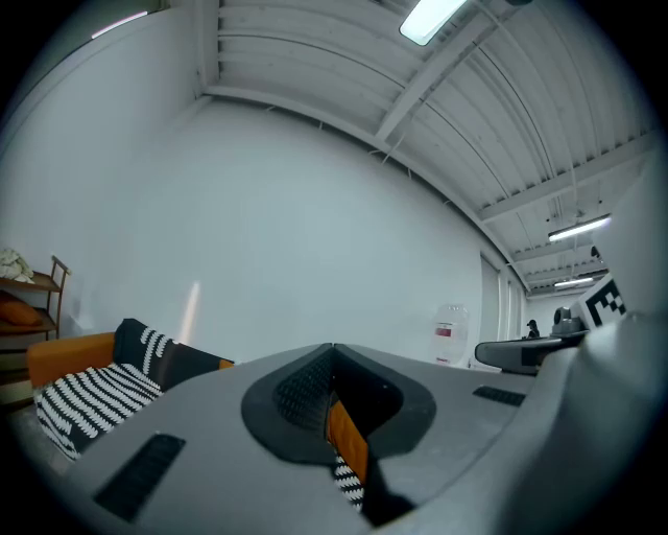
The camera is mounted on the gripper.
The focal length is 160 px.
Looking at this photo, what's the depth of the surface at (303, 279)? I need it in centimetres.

98.3cm.

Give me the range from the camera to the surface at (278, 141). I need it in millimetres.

1093mm.

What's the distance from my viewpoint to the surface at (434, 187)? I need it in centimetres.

171.0cm.

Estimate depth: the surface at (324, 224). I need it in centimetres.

110.0cm.

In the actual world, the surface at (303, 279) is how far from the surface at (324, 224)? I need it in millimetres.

422mm.

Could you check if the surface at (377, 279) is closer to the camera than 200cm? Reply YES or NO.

YES.

